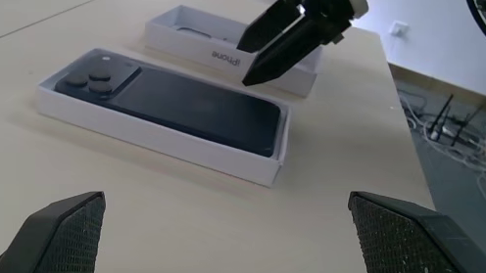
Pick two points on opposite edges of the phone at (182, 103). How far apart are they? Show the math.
Physical size ≈ 16.1 cm
Edge pixels: (72, 69), (277, 133)
Apparent size = √((277 − 72)² + (133 − 69)²) = 215 px
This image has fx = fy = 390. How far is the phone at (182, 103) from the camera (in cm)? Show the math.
Distance = focal length × physical size / apparent size = 390 × 16.1 / 215 = 29.2 cm
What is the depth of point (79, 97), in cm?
26.0
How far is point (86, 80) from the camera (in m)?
0.273
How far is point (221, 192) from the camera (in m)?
0.240
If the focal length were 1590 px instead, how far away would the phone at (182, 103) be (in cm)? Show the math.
Distance = focal length × physical size / apparent size = 1590 × 16.1 / 215 = 119.1 cm
